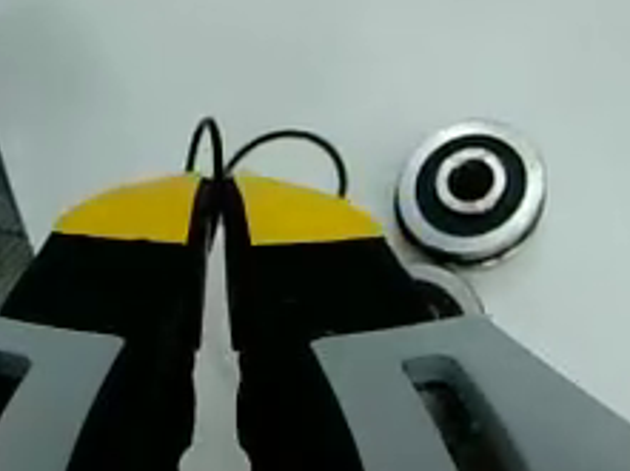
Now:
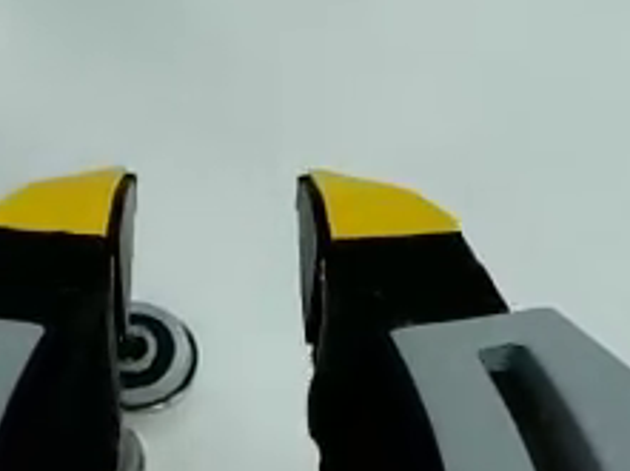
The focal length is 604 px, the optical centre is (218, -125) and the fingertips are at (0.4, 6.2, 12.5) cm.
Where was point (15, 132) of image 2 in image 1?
out of view
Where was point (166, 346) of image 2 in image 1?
[516, 179]
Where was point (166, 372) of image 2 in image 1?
[515, 215]
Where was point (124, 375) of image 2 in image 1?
[458, 217]
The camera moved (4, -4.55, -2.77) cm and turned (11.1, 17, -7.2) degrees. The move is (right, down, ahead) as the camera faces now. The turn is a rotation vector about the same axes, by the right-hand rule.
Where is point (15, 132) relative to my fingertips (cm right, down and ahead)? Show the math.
Same point in image 1: out of view, so can't triangulate
Depth ≈ 28.5 cm
Right of the camera ≈ -10.7 cm
Down from the camera ≈ 13.5 cm
Offset = (right, down, depth) − fingertips = (-10.7, 13.5, 28.5) − (0.4, 6.2, 12.5) = (-11.1, 7.3, 16.0) cm
Between the fingers? no
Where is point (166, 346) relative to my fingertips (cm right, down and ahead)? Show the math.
Same point in image 1: (516, 179)
Lens distortion: too large to triangulate
Depth ≈ 16.1 cm
Right of the camera ≈ -1.8 cm
Down from the camera ≈ 16.2 cm
Offset = (right, down, depth) − fingertips = (-1.8, 16.2, 16.1) − (0.4, 6.2, 12.5) = (-2.2, 10.0, 3.6) cm
Between the fingers? no
